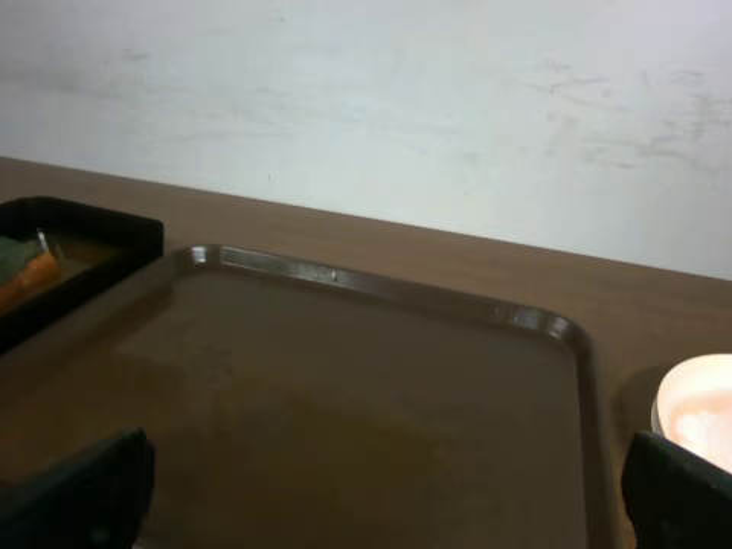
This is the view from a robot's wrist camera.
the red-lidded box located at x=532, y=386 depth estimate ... No red-lidded box visible
pixel of the pale wall ... x=391, y=107
camera distance difference the tray located at x=360, y=397 vs pixel x=700, y=479 ... 29 cm
pixel x=330, y=176 distance from pixel x=78, y=69 ... 39 cm
